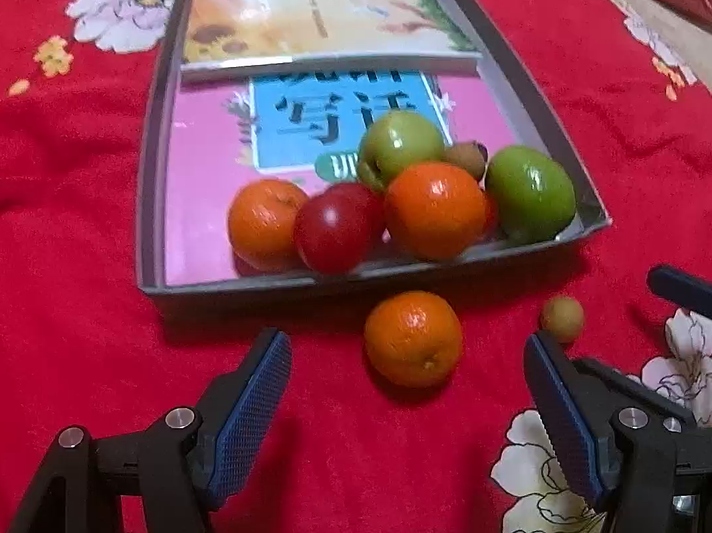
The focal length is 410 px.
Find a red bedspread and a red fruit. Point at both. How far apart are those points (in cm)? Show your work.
Red bedspread: at (380, 512), depth ≈ 14.0 cm
Red fruit: at (332, 230), depth ≈ 14.2 cm
Offset in the image plane ≈ 11.7 cm
Depth offset = 14.2 - 14.0 = 0.2 cm
Total distance = √(offset in the image plane² + depth offset²) = √(11.7² + 0.2²) = 11.7 cm
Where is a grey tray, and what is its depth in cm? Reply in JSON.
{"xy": [528, 113], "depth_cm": 25.7}
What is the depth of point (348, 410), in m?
0.157
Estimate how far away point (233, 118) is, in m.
0.208
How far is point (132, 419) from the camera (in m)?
0.125
